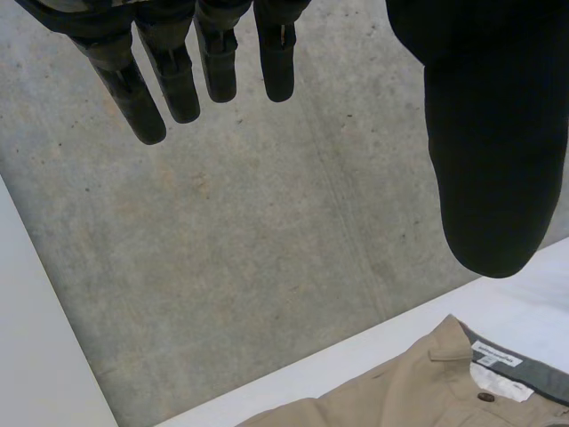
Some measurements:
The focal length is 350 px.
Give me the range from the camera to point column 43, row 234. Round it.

Depth: 63 cm.

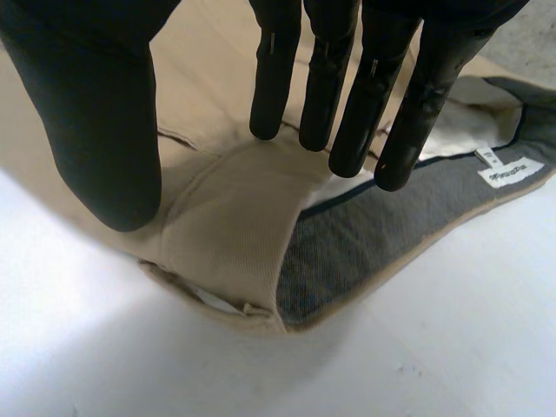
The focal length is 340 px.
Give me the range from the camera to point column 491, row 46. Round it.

Depth: 53 cm.

